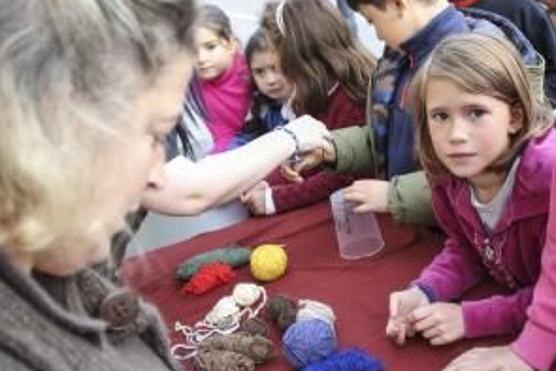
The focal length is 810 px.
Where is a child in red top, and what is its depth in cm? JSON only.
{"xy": [315, 93], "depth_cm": 179.2}
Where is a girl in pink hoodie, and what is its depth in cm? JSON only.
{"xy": [481, 193], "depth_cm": 118.6}
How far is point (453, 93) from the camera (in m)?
1.136
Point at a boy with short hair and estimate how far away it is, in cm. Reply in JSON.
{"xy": [408, 40], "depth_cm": 143.8}
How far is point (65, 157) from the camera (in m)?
0.590
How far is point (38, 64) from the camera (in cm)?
58.1
